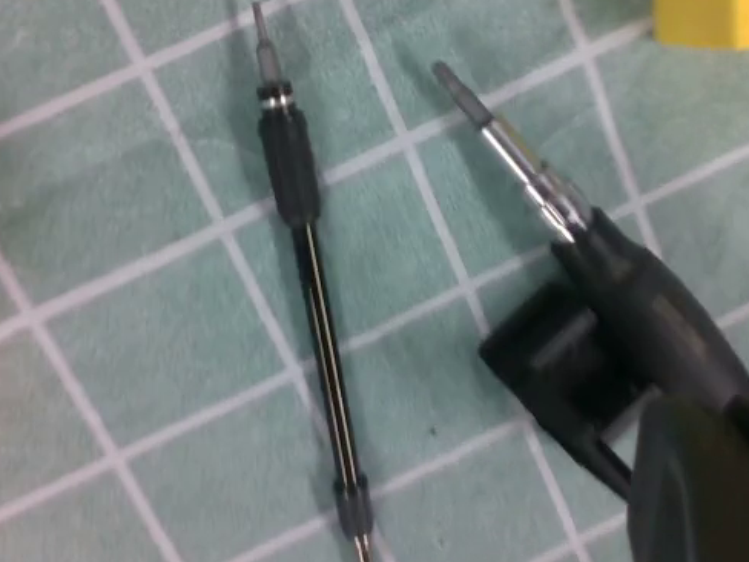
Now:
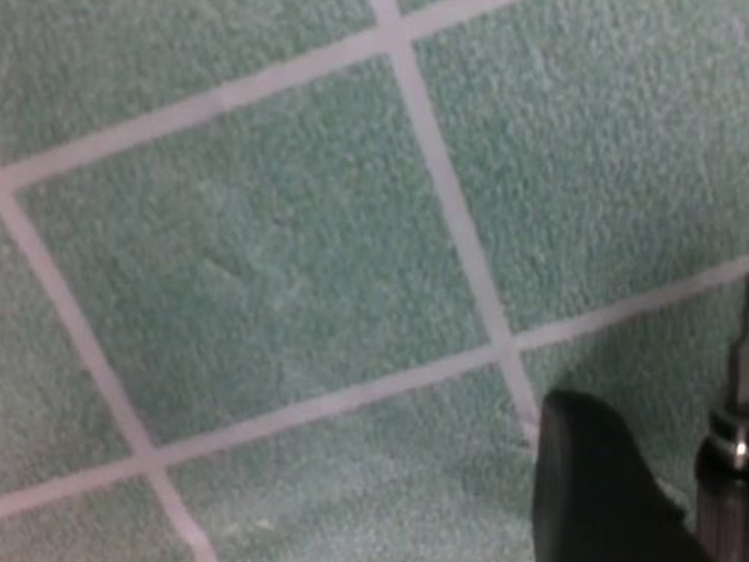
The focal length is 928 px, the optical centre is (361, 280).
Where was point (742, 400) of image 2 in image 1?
[267, 78]
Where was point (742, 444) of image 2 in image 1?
[272, 100]
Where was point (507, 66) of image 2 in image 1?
out of view
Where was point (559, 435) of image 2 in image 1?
on the gripper
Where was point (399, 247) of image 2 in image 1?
[74, 9]
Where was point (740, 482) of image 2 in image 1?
[275, 126]
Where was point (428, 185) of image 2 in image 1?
out of view
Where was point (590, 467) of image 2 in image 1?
on the gripper
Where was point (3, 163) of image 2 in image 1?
out of view
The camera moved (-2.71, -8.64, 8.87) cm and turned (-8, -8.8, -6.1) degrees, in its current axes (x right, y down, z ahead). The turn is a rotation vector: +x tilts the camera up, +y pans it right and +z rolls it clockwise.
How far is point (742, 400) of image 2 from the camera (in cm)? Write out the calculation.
Same point in image 1: (267, 78)
Lens distortion: small
Without the rotation = (267, 78) rotated by (8, 8.8, 6.1) degrees = (439, -64)
Shift in y = -64 - 400 = -464 px
Pixels from centre = -64 - 280 = -344 px
Depth = (focal length · move down - pixels from centre · move ahead) / shift = (928 · (-8.64) - (-344) · 8.87) / (-464) = (-8017.92 - (-3051.28)) / (-464) = -4966.64 / (-464) = 10.7 cm
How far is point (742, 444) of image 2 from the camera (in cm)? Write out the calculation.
Same point in image 1: (272, 100)
Lens distortion: small
Without the rotation = (272, 100) rotated by (8, 8.8, 6.1) degrees = (442, -40)
Shift in y = -40 - 444 = -484 px
Pixels from centre = -40 - 280 = -320 px
Depth = (focal length · move down - pixels from centre · move ahead) / shift = (928 · (-8.64) - (-320) · 8.87) / (-484) = (-8017.92 - (-2838.4)) / (-484) = -5179.52 / (-484) = 10.7 cm
